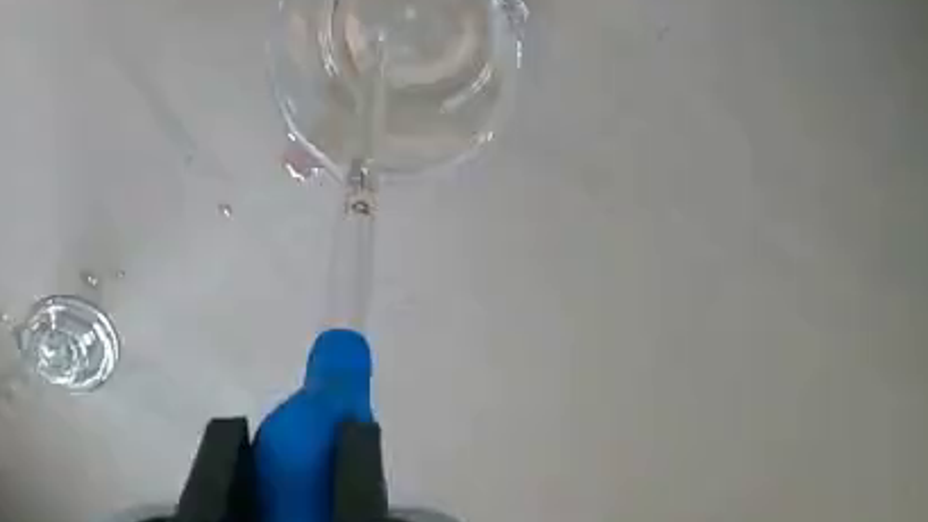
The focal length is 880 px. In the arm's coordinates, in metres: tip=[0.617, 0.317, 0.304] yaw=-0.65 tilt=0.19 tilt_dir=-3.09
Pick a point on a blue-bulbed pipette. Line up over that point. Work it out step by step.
Blue-bulbed pipette: at (293, 493)
Spot straight below the gripper: (297, 461)
Error right in the image ≈ 0.002 m
Error up in the image ≈ 0.005 m (as if seen from straight overhead; perspective puts the point's pixel below the landing spot)
Image right, in the arm's axes = (cos(yaw), sin(yaw)) = (cos(-0.65), sin(-0.65)) = (0.796, -0.605)
Image up, in the arm's axes = (-sin(yaw), cos(yaw)) = (0.605, 0.796)
Move = error right × image right + error up × image up = 0.002 × (0.796, -0.605) + 0.005 × (0.605, 0.796) = (0.005, 0.003) m
New position = tip + move = (0.617, 0.317) + (0.005, 0.003) = (0.622, 0.320) m
Length of the move = √(0.005² + 0.003²) = 0.006 m
Lined up already (within 0.02 m)? 0.006 < 0.02, so yes
